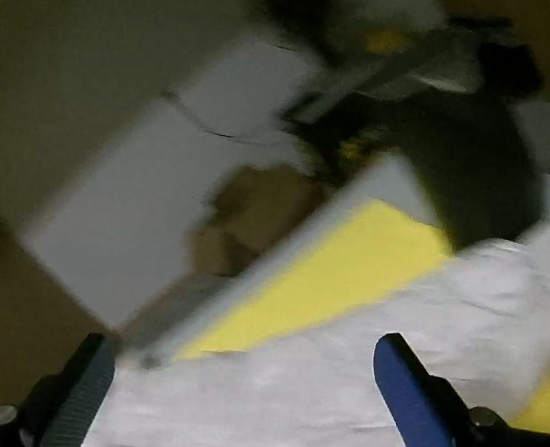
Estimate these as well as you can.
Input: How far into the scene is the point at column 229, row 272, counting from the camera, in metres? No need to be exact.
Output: 1.4
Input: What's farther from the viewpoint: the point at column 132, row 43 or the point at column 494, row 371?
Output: point at column 132, row 43
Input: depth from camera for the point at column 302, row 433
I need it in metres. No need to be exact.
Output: 0.3
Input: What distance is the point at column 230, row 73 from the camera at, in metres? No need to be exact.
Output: 1.7
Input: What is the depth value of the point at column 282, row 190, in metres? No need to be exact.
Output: 1.5
